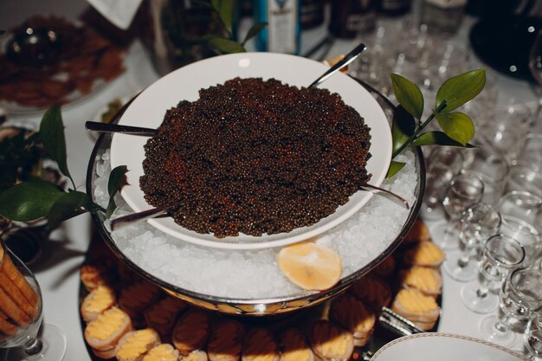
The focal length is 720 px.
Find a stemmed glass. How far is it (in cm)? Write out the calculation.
Position in the image: (456, 206)
Opposite edges: (441, 247), (471, 172)
Span in the image = √((471 − 441)² + (247 − 172)²) = 81 px
True span ≈ 10.4 cm
Depth = focal length × true span / span in the image = 720 × 10.4 / 81 = 92.4 cm
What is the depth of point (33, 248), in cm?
86.8
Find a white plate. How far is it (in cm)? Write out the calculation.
Position in the image: (215, 76)
Opposite edges: (113, 136), (389, 131)
Span in the image = √((389 − 113)² + (136 − 131)²) = 276 px
True span ≈ 29.4 cm
Depth = focal length × true span / span in the image = 720 × 29.4 / 276 = 76.7 cm
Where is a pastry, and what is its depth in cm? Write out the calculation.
Position in the image: (353, 318)
Opposite edges: (336, 298), (370, 338)
Span in the image = √((370 − 336)² + (338 − 298)²) = 52 px
True span ≈ 5.7 cm
Depth = focal length × true span / span in the image = 720 × 5.7 / 52 = 78.9 cm
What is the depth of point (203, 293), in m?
0.640
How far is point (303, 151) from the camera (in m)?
0.697
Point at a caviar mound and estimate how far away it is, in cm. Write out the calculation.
Position in the image: (255, 157)
Opposite edges: (139, 178), (370, 144)
Span in the image = √((370 − 139)² + (178 − 144)²) = 233 px
True span ≈ 22.6 cm
Depth = focal length × true span / span in the image = 720 × 22.6 / 233 = 69.8 cm
